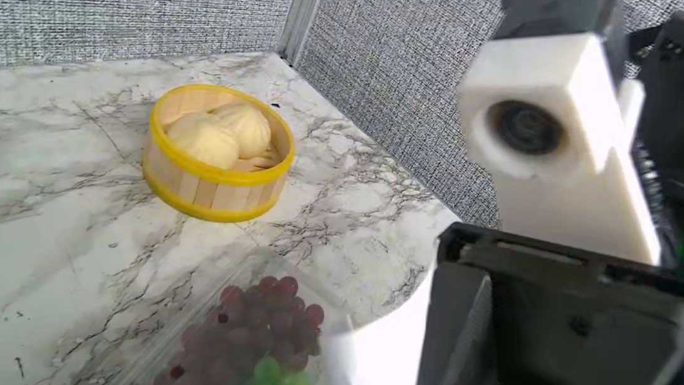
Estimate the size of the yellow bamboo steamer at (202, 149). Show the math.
Actual size ≈ 14.3 cm
Edge pixels: (149, 132), (285, 177)
Size in pixels = √((285 - 149)² + (177 - 132)²) = 143 px
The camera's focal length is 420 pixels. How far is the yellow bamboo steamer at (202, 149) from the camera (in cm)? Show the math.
Distance from the camera = focal length · actual size / size in pixels = 420 · 14.3 / 143 = 42.0 cm
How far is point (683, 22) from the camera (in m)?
0.149
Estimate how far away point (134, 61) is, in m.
0.590
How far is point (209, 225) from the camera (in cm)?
44.8
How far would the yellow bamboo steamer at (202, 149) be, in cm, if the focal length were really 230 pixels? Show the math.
Distance from the camera = focal length · actual size / size in pixels = 230 · 14.3 / 143 = 23.0 cm
